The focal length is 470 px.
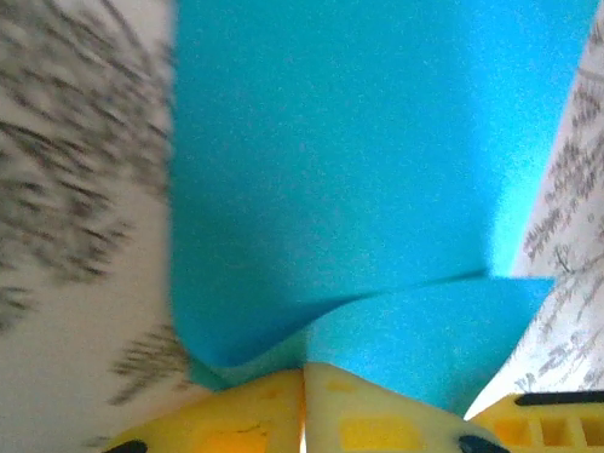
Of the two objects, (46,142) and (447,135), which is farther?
(447,135)

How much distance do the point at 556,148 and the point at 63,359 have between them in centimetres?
12.6

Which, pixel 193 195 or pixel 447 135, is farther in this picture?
pixel 447 135

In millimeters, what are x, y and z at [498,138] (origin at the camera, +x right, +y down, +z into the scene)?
(44, -20, 106)

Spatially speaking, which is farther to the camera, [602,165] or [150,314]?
[602,165]

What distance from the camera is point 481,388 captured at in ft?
0.470

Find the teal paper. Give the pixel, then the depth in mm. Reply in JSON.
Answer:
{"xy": [384, 105], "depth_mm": 80}

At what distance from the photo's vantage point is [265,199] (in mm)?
72

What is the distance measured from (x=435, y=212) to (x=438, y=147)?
1.4cm

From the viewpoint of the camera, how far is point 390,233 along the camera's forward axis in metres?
0.093

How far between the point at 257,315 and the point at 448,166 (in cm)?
5.0

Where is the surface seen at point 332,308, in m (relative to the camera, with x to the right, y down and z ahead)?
(0.006, 0.015, 0.090)

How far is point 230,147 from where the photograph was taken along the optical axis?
0.213 ft

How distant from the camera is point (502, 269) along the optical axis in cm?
13.2

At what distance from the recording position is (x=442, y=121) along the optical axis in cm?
9.1

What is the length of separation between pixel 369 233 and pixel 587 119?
0.086 metres

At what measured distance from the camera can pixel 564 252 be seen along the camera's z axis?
0.524ft

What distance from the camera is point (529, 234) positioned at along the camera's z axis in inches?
5.36
